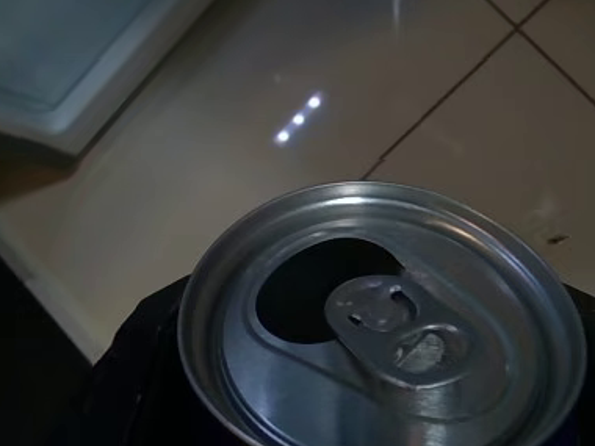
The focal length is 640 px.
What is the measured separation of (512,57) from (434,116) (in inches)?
3.94

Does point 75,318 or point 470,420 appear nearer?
point 470,420

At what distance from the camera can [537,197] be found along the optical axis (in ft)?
2.09

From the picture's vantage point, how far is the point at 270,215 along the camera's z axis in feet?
0.29

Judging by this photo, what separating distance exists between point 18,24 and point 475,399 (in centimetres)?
54.7

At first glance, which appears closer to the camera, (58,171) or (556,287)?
(556,287)

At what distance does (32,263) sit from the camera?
2.362 feet

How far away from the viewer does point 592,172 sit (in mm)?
627

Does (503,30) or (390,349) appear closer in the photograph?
(390,349)

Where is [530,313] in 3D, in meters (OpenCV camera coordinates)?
(0.029, 0.011, 0.078)

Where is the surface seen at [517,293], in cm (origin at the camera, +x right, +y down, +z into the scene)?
(2.8, 0.9, 8.0)

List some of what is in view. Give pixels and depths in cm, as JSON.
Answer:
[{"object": "purple drink can", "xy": [384, 329], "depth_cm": 7.5}]

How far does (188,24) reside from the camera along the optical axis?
26.19 inches

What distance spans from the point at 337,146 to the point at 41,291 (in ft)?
1.20

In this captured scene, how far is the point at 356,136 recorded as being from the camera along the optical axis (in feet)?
2.20

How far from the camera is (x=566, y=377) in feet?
0.23

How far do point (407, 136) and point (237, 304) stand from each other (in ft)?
1.98

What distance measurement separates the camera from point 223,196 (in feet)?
2.26
